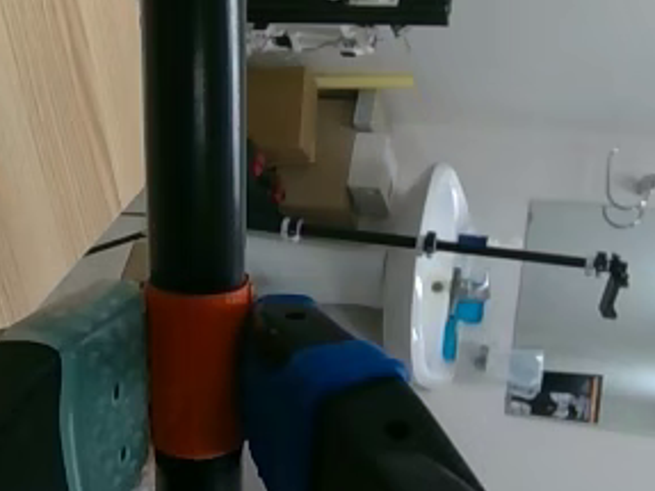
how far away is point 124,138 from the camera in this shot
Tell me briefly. In this image, the depth of point 124,138 is roughly 0.62m.
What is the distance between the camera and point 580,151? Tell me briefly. Point 580,151 sits 2.57m from the camera.
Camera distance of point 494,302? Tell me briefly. The z-distance from the camera to point 494,302 is 2.51m.
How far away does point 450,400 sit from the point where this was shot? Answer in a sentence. From the look of it, point 450,400 is 2.47m from the camera.
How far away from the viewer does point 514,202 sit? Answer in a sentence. Seen from the camera, point 514,202 lies at a depth of 2.58m.
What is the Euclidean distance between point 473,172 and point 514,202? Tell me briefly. As the crow flies, point 473,172 to point 514,202 is 0.15m.
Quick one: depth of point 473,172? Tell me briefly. Point 473,172 lies at roughly 2.63m from the camera.
